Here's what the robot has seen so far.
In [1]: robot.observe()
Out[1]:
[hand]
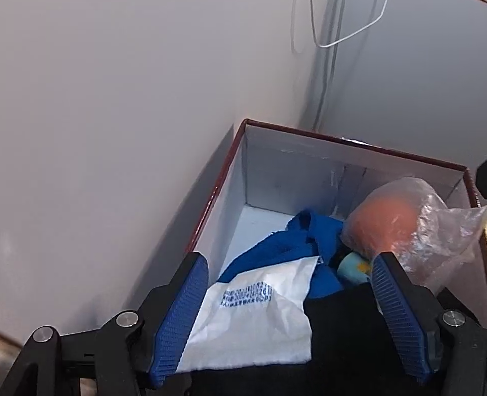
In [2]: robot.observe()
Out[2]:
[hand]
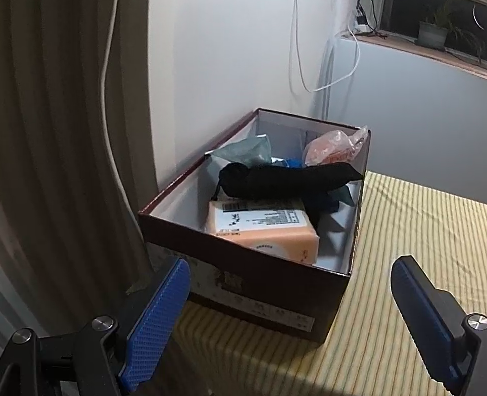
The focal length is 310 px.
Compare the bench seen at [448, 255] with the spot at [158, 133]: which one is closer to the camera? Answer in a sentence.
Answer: From the camera's viewpoint, the closer of the bench seen at [448, 255] and the spot at [158, 133] is the spot at [158, 133].
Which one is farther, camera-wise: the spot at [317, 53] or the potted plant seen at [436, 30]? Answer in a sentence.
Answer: Between the potted plant seen at [436, 30] and the spot at [317, 53], the one that lies farther from the camera is the potted plant seen at [436, 30].
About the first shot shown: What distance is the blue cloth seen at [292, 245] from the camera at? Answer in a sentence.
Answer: The camera's distance to the blue cloth seen at [292, 245] comes out to 227mm.
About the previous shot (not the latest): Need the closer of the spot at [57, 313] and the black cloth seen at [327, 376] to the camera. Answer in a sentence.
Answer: Looking at the spot at [57, 313] and the black cloth seen at [327, 376], what sits nearer the lens is the spot at [57, 313].
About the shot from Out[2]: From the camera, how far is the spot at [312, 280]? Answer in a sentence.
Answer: Relative to the camera, the spot at [312, 280] sits at a depth of 225mm.
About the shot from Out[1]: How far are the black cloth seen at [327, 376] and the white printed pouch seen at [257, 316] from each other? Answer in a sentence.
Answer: The real-world distance between the black cloth seen at [327, 376] and the white printed pouch seen at [257, 316] is approximately 47mm.
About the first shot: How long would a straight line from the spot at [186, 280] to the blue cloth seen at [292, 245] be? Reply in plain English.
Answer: Straight-line distance, the spot at [186, 280] to the blue cloth seen at [292, 245]: 137mm.
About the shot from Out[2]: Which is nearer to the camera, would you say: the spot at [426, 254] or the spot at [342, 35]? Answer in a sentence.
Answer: Measured from the camera, the closer of the spot at [426, 254] and the spot at [342, 35] is the spot at [426, 254].
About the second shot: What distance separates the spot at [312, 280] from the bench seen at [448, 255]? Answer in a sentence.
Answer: The segment joining the spot at [312, 280] and the bench seen at [448, 255] has a length of 258mm.
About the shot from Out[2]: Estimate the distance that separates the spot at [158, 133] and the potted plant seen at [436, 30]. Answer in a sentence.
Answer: Between the spot at [158, 133] and the potted plant seen at [436, 30], the distance is 1341mm.
